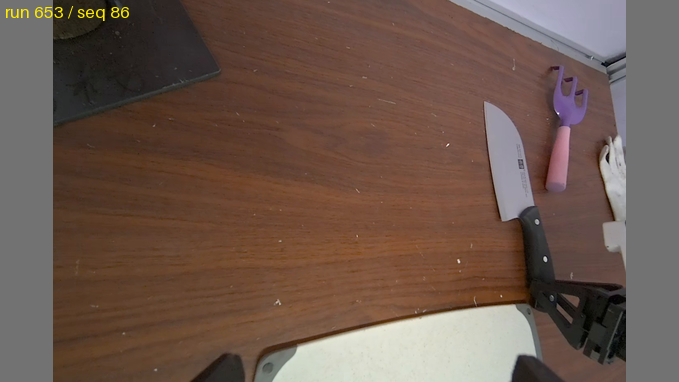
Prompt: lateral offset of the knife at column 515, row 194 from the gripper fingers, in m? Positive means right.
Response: 0.190

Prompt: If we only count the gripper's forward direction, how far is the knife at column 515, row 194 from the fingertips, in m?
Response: 0.277

